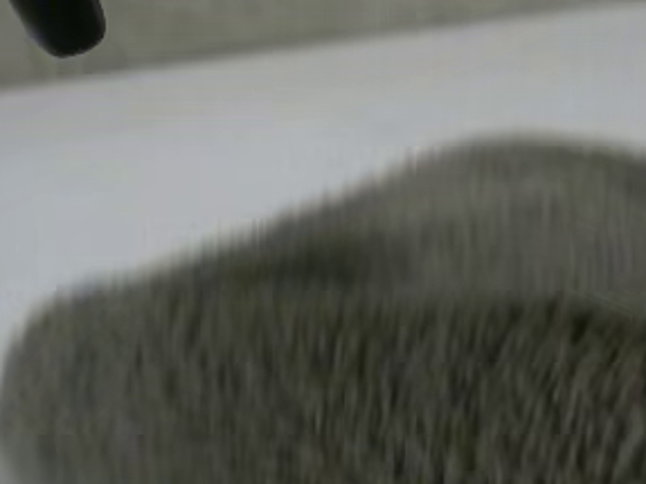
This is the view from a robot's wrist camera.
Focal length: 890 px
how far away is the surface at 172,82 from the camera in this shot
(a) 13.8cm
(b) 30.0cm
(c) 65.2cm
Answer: c
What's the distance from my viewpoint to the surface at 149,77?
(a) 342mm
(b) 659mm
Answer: b
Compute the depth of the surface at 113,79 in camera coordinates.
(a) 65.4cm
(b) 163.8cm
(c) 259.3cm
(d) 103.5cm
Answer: a
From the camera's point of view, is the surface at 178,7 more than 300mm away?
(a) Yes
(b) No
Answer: a
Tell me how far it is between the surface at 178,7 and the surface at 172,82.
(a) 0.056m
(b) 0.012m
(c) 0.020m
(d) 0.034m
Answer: a
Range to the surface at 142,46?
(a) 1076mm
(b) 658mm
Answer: b
